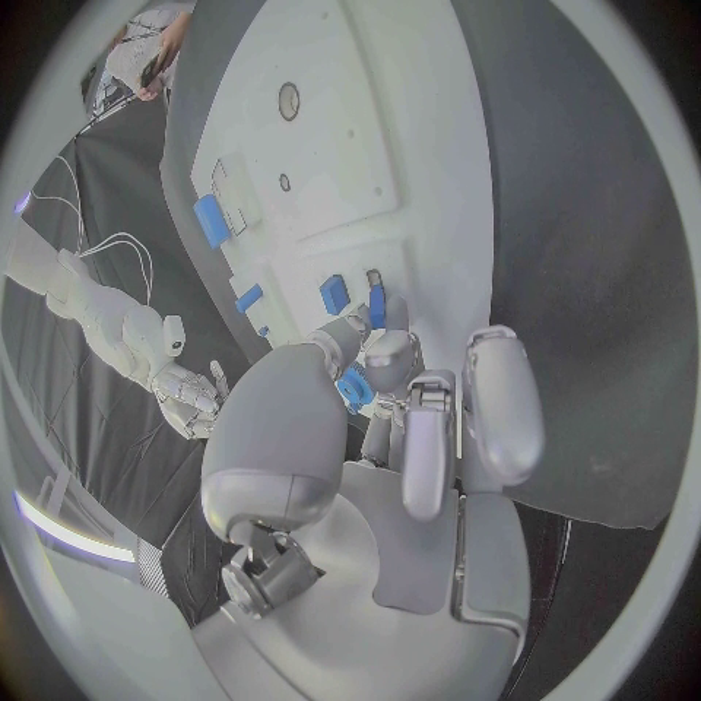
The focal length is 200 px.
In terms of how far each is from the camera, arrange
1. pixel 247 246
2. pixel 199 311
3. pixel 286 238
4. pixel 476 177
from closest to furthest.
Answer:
pixel 476 177, pixel 286 238, pixel 247 246, pixel 199 311

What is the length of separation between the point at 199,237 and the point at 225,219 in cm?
22.7

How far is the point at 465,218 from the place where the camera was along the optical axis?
8.5 cm

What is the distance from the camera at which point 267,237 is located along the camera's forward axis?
0.188 m

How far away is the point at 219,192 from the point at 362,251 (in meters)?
0.187

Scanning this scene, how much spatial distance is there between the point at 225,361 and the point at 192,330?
0.273m

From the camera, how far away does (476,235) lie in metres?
0.086

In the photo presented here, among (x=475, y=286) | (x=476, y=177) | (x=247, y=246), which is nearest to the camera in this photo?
(x=476, y=177)

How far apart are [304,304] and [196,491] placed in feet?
4.586

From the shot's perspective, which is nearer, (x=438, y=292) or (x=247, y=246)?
(x=438, y=292)

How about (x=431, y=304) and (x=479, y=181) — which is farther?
(x=431, y=304)

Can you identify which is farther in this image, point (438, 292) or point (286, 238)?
point (286, 238)

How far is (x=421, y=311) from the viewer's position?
0.448ft

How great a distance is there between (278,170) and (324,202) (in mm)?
52

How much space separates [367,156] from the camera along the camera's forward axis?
87mm

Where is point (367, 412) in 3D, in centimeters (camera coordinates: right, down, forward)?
(2.0, 7.1, 29.8)

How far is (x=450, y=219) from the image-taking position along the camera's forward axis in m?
0.090

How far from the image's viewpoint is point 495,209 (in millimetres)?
77

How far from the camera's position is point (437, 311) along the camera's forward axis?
0.128 metres

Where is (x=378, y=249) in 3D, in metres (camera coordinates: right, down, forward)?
(0.016, -0.054, 0.120)

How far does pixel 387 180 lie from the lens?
0.293 ft

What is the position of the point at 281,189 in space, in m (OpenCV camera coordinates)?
(-0.059, -0.107, 0.134)
